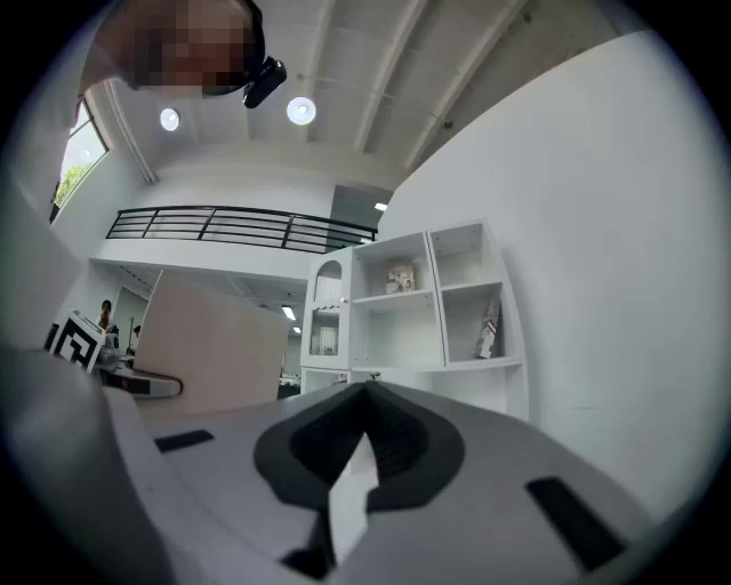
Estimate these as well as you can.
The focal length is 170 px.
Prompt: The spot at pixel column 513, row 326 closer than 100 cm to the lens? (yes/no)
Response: Yes.

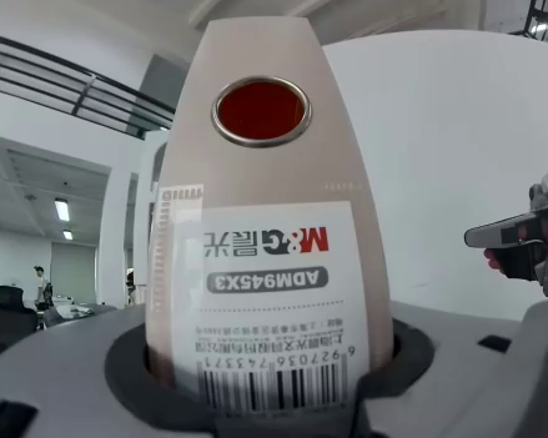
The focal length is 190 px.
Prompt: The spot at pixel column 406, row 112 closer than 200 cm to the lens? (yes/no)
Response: Yes.

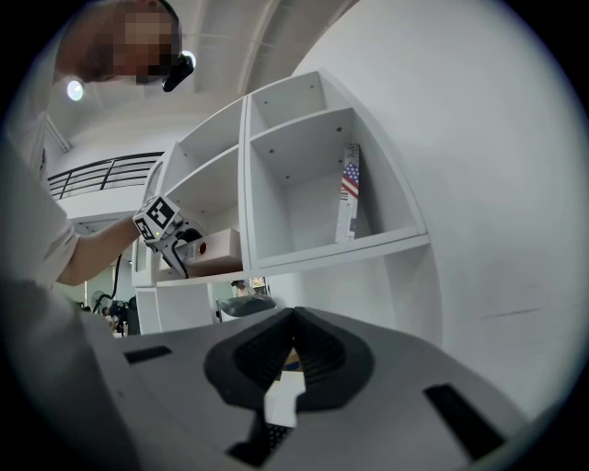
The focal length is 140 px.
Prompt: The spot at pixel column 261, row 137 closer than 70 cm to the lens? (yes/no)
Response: Yes.

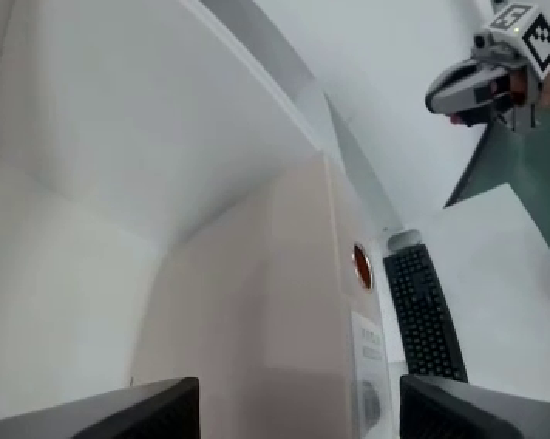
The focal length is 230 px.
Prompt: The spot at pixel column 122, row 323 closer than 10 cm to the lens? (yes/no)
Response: No.

